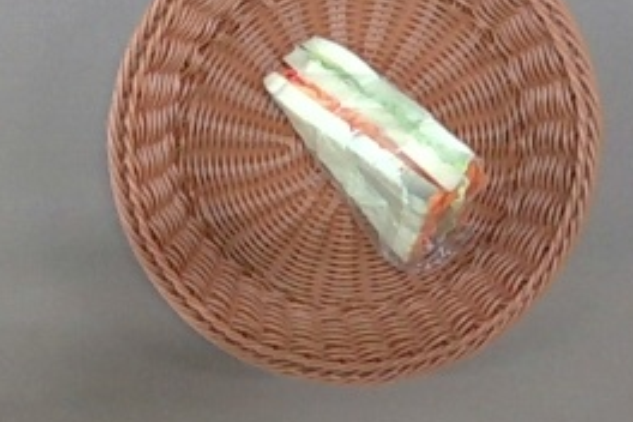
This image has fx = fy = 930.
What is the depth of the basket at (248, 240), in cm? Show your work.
True span ≈ 29.3 cm
Edges: (109, 137), (598, 137)
Span in pixels = 598 - 109 = 489 px
Distance = focal length × true span / span in pixels = 930 × 29.3 / 489 = 55.7 cm
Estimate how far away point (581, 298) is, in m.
0.630
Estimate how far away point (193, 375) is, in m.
0.640
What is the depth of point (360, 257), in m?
0.611
